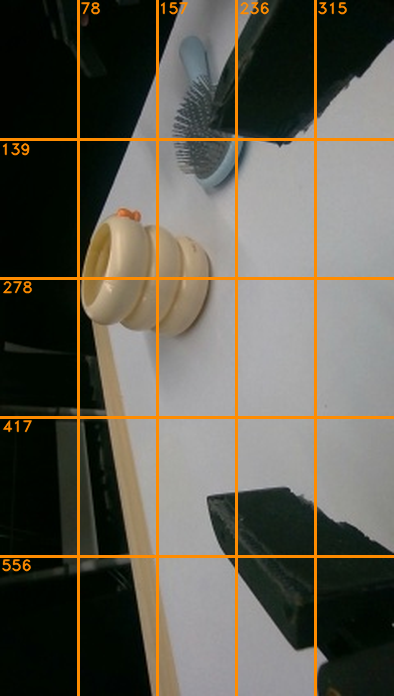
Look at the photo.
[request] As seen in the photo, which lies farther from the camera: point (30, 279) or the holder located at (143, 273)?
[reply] Point (30, 279).
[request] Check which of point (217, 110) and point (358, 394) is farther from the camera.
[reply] Point (358, 394).
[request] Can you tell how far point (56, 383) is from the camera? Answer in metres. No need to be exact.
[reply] Approximately 2.36 meters.
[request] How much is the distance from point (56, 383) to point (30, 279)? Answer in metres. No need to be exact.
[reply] Approximately 1.01 meters.
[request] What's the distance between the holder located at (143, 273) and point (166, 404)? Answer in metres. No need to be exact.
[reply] Approximately 0.15 meters.
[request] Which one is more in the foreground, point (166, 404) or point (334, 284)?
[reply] Point (334, 284).
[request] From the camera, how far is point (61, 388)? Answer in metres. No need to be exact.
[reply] Approximately 2.35 meters.
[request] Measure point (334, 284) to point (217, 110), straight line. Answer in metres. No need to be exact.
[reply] Approximately 0.17 meters.
